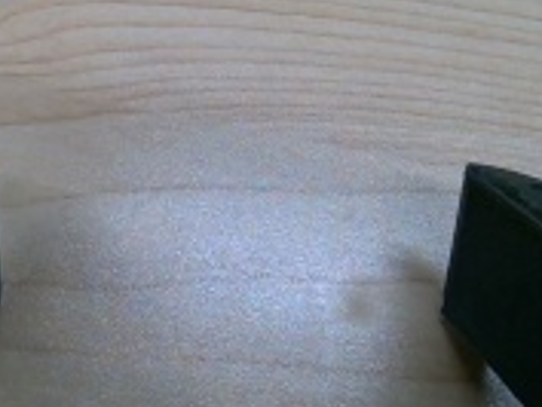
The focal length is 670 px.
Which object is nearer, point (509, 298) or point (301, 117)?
point (509, 298)

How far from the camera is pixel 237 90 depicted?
12.4cm

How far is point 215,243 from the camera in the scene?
0.110 meters

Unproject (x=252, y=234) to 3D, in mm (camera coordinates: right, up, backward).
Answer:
(-3, -5, -112)

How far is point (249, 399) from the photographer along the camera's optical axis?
0.100m

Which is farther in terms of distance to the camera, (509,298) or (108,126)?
(108,126)

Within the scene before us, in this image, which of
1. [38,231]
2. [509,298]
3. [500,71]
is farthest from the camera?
[500,71]

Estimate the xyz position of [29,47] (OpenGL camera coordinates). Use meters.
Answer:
(-0.046, 0.030, -0.122)

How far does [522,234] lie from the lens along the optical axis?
81mm

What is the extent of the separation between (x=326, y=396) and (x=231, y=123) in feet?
0.162

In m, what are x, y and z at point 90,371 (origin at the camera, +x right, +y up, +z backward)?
(-0.027, -0.025, -0.097)

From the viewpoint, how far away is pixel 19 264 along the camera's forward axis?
0.337 ft

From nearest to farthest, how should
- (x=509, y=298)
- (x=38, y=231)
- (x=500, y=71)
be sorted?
(x=509, y=298)
(x=38, y=231)
(x=500, y=71)

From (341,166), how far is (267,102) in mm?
18

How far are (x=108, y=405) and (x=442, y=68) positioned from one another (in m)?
0.087

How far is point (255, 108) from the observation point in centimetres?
12.3

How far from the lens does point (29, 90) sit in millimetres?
117

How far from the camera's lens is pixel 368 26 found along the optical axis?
0.135m

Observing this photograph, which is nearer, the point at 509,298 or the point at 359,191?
the point at 509,298

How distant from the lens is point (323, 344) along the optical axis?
0.105 metres

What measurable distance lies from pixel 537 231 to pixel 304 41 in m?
0.067

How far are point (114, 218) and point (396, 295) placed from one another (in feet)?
0.155
